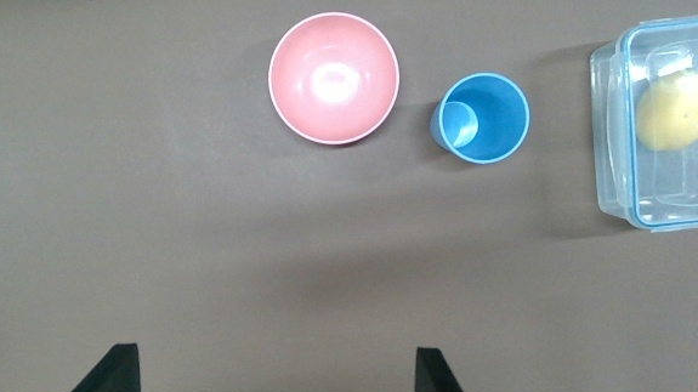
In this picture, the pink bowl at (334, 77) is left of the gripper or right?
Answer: Easy: right.
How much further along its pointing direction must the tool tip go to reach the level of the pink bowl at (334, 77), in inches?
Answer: Something like 15.1 inches.
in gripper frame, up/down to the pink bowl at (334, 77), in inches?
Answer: 5.5 inches up relative to the gripper axis.
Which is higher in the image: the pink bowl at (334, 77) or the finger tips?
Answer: The pink bowl at (334, 77) is higher in the image.
